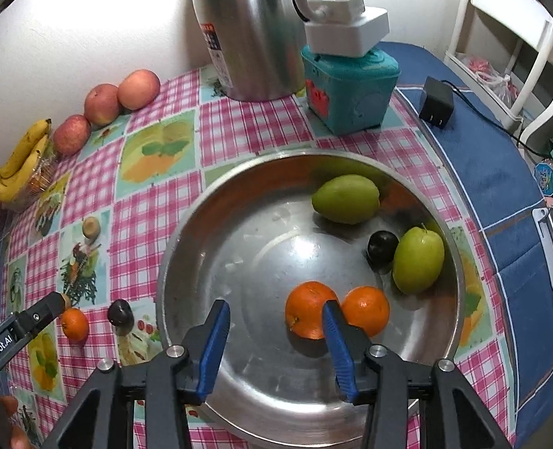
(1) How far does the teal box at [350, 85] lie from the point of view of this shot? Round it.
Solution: The depth is 7in.
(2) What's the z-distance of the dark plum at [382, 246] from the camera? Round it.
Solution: Roughly 7in from the viewpoint.
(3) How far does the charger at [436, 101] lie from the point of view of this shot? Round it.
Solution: The depth is 8in.
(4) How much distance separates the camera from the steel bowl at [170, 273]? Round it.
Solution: Around 7in.
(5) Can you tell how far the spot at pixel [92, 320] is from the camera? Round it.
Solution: Roughly 8in.
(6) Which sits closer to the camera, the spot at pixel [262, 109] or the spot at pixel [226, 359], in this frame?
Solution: The spot at pixel [226, 359] is closest.
